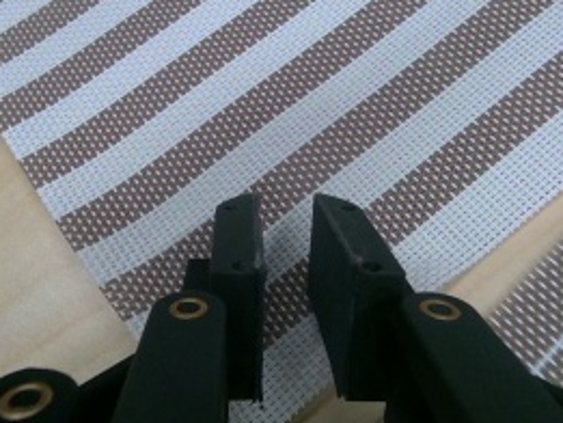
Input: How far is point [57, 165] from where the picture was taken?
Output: Maybe 12.1 centimetres.
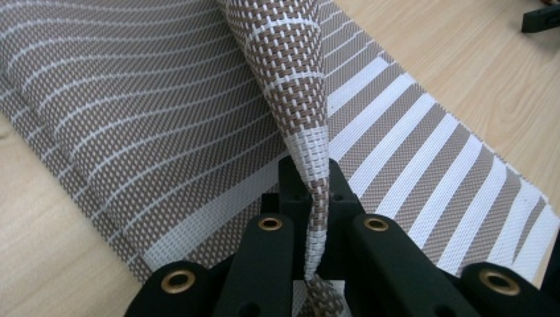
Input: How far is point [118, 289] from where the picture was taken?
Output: Maybe 12.3 centimetres.
